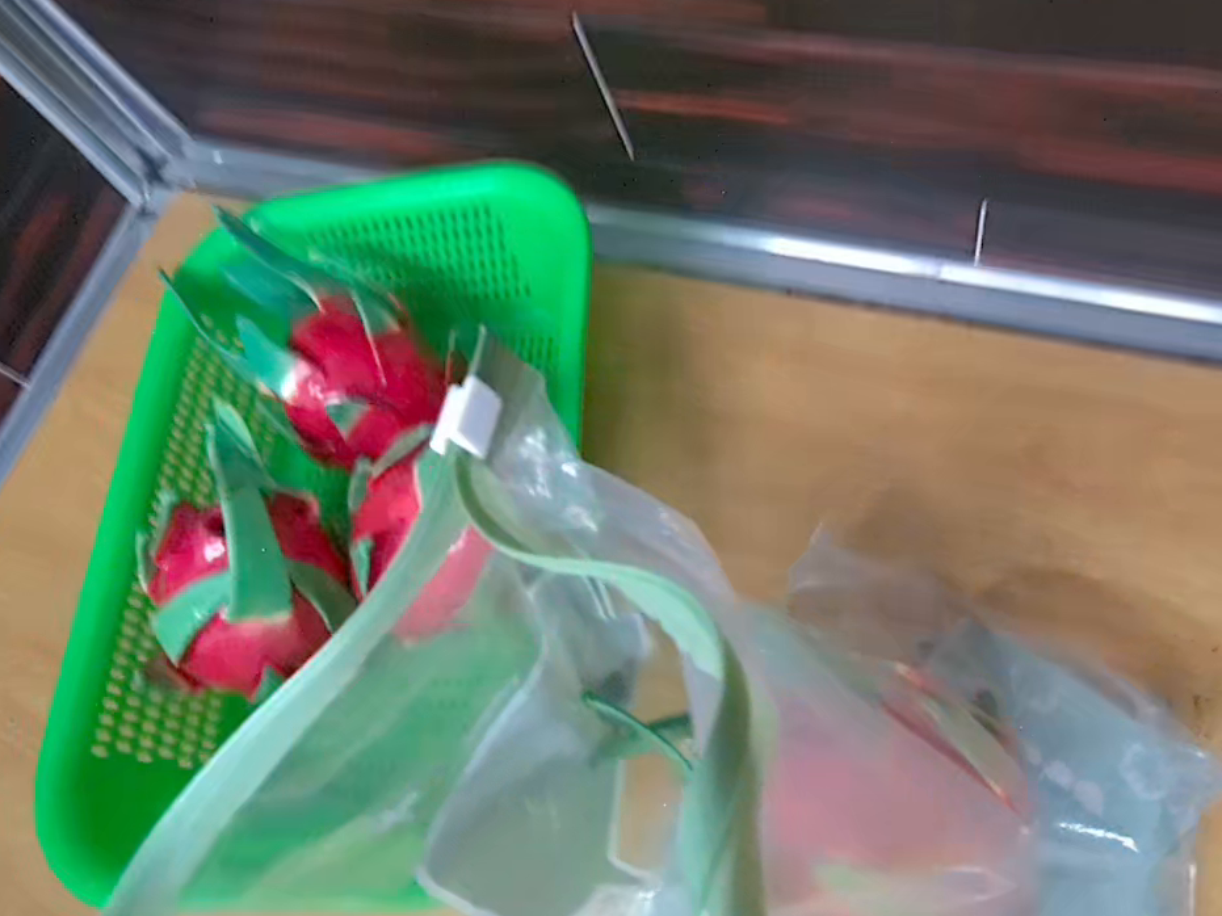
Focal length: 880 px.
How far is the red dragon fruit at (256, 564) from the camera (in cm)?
42.8
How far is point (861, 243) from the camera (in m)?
0.568
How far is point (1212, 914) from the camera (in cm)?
39.9
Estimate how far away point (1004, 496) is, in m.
0.487
